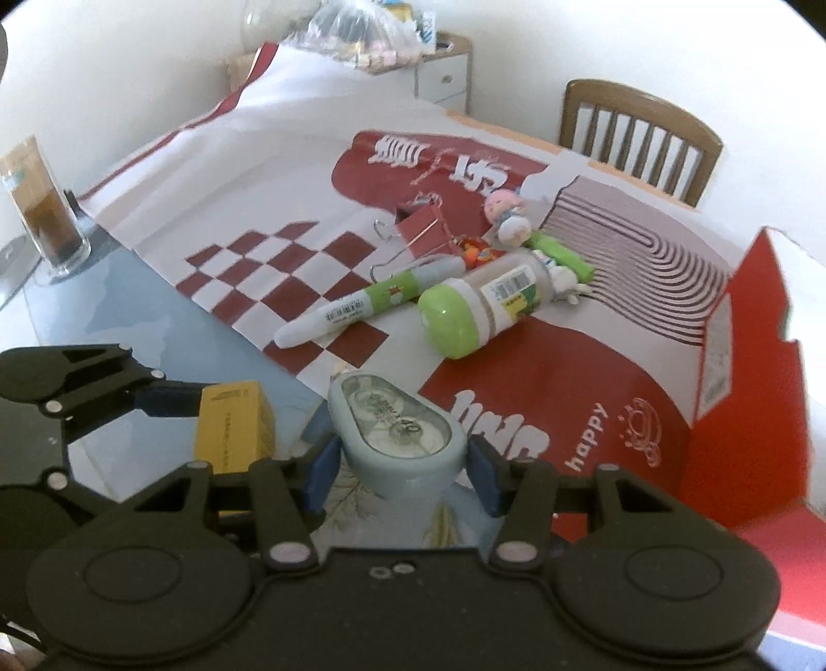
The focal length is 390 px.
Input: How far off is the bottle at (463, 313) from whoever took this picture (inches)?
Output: 8.5 inches.
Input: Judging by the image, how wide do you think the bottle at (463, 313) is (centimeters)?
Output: 4.1 centimeters.
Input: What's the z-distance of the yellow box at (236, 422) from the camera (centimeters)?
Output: 15.6 centimeters.
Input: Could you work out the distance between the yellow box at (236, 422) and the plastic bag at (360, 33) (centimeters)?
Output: 88.4 centimeters.
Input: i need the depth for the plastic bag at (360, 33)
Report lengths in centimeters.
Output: 63.4 centimeters.
